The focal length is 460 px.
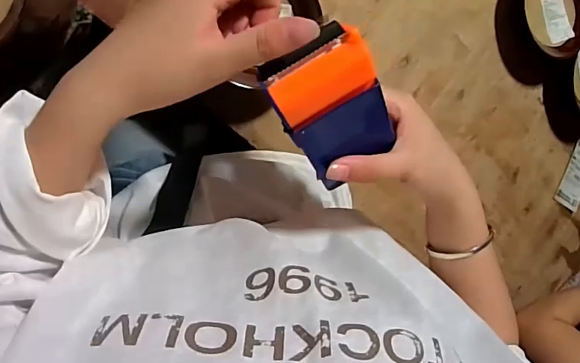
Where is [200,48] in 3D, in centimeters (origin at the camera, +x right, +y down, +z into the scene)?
(-4.2, -6.4, 21.2)

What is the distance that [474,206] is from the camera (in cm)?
33.9

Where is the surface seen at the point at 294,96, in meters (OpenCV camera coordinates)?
(0.003, -0.044, 0.240)

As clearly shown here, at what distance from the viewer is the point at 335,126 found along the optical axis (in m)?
0.27

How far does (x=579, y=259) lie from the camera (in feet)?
2.64

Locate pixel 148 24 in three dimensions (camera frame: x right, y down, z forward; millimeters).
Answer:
(-69, -79, 214)

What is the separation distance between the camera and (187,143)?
535mm

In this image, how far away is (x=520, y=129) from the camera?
2.226 ft

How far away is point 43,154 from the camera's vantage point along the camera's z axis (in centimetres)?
22.5

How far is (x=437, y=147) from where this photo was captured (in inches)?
12.41

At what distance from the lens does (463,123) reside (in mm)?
647

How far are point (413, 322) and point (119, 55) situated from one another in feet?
0.73

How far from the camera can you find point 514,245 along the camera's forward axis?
73.7 centimetres
